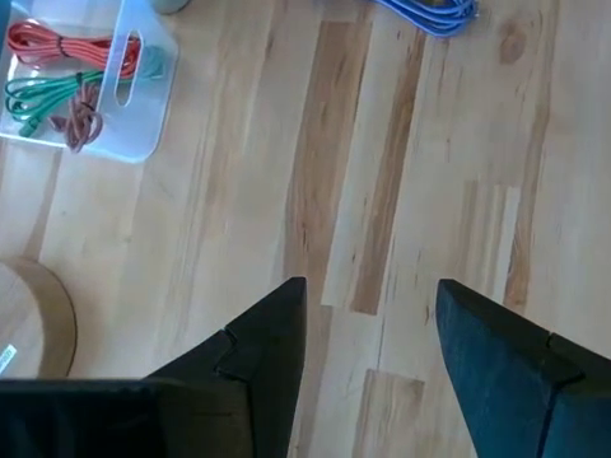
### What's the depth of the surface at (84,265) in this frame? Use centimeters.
37.8cm

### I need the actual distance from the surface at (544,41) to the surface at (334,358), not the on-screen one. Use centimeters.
28.9cm

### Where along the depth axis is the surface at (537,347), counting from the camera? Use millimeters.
65mm

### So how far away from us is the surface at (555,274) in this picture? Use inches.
11.1in

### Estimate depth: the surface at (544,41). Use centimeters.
29.9cm

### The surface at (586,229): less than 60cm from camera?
Yes

